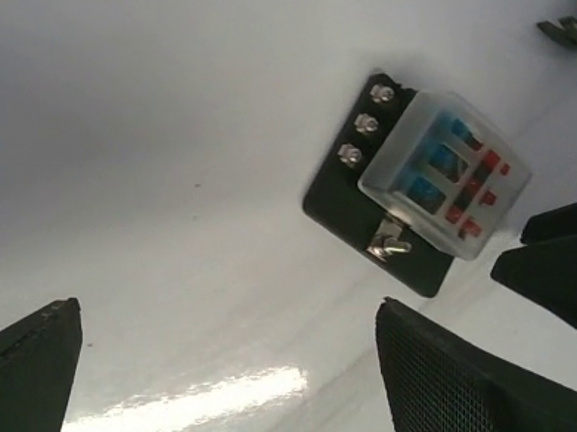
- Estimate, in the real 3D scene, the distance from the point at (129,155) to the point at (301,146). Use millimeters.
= 73
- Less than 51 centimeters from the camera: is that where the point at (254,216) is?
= Yes
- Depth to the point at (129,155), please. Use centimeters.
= 20.5
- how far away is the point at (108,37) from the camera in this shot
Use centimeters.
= 19.8
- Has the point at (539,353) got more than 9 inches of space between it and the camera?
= Yes
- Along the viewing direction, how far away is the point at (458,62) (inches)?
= 11.1
